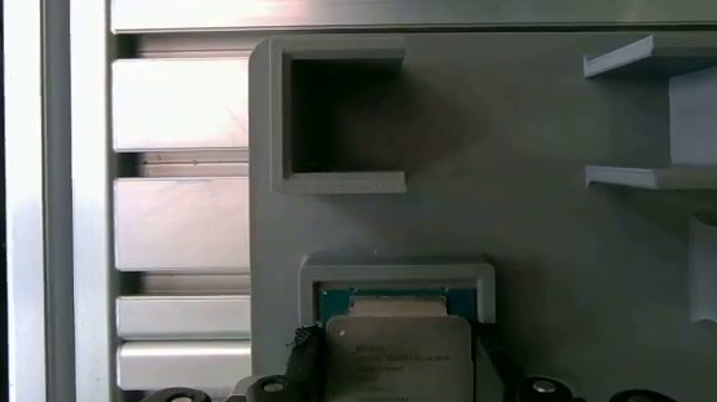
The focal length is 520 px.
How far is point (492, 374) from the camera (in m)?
0.128
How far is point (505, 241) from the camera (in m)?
0.164
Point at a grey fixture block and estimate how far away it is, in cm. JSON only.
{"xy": [322, 75], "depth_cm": 15.2}
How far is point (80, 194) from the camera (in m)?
0.172
